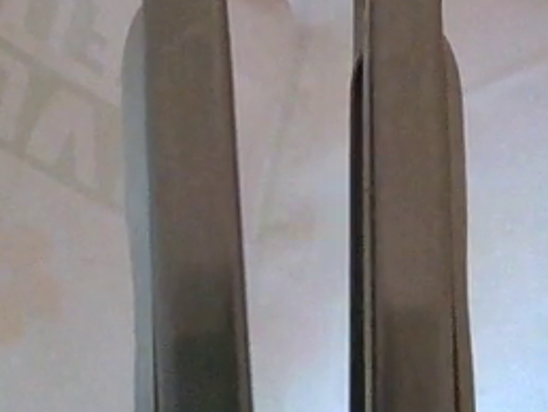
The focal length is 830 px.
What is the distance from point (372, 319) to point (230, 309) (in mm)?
13

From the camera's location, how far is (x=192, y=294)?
7.6 cm

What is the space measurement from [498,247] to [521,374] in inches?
1.32

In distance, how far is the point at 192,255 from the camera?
7.7 centimetres

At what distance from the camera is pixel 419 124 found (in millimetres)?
80

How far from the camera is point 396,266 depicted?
7.7 centimetres

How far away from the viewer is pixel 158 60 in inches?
3.17

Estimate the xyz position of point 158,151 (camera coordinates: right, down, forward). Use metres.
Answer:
(-0.011, -0.005, 0.079)

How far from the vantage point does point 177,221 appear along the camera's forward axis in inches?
3.05

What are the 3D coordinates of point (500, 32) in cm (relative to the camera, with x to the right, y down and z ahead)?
(5.8, -4.4, 21.1)

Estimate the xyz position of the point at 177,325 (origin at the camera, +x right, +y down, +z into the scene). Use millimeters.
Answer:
(-9, 11, 76)

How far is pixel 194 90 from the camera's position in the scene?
80mm

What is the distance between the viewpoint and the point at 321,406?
0.857 ft

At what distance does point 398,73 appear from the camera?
0.081 m
